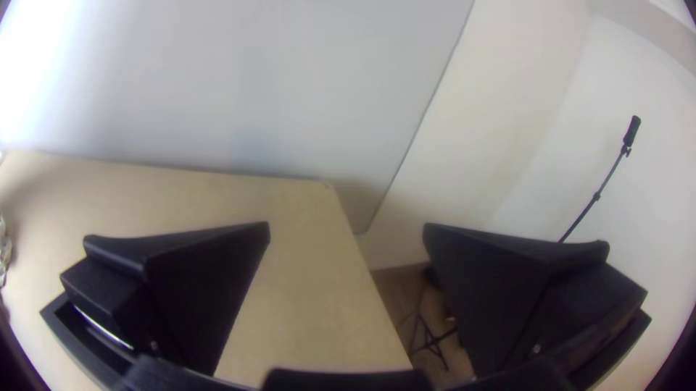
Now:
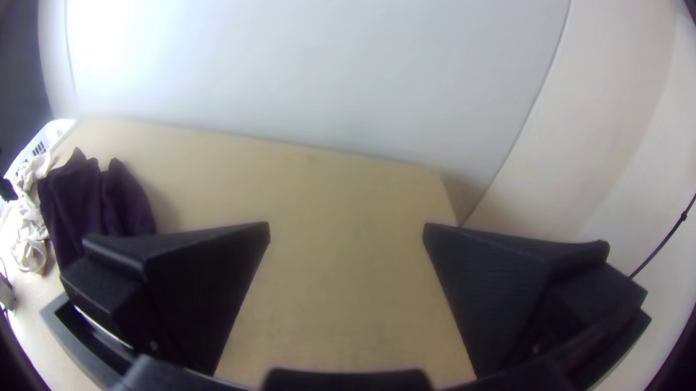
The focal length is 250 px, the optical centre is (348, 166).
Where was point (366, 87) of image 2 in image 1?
[259, 110]
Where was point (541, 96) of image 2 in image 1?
[433, 103]
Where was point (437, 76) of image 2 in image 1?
[326, 94]
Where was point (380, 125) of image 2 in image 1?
[275, 145]
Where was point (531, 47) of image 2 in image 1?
[423, 58]
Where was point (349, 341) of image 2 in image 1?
[271, 350]
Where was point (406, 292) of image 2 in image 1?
[312, 300]
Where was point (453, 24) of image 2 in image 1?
[343, 44]
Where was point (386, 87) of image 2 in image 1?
[277, 109]
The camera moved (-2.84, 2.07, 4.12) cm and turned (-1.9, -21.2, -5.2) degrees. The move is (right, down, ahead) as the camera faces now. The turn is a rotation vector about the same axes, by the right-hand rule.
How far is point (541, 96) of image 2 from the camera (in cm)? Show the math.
In image 1: (433, 103)
Lens distortion: too large to triangulate
Depth: about 58.1 cm
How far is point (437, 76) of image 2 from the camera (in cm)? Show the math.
In image 1: (326, 94)
Lens distortion: too large to triangulate
Depth: about 57.1 cm
